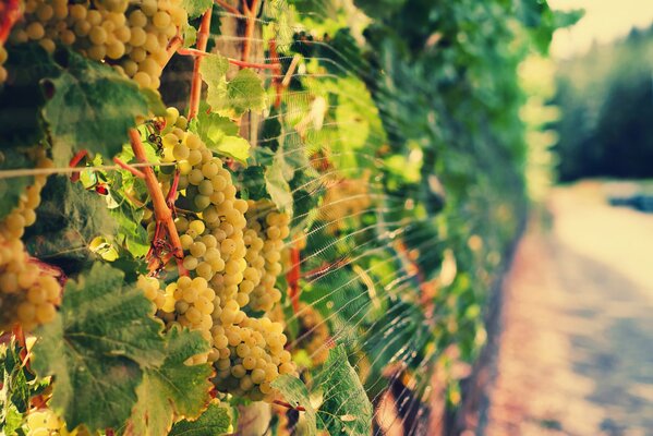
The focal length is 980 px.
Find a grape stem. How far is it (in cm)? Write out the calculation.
Position in the image: (158, 203)
Endpoints: (132, 129), (183, 275)
Size in pixels = √((183 − 132)² + (275 − 129)²) = 155 px
Actual size ≈ 11.4 cm
Depth = focal length × actual size / size in pixels = 980 × 11.4 / 155 = 72.1 cm
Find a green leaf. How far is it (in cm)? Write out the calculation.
Position in the image: (99, 348)
Endpoints: (88, 428), (115, 269)
Size in pixels = √((115 − 88)² + (428 − 269)²) = 161 px
Actual size ≈ 10.2 cm
Depth = focal length × actual size / size in pixels = 980 × 10.2 / 161 = 62.1 cm
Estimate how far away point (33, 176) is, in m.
0.600
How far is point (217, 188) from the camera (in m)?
0.735
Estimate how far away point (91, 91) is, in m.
0.603
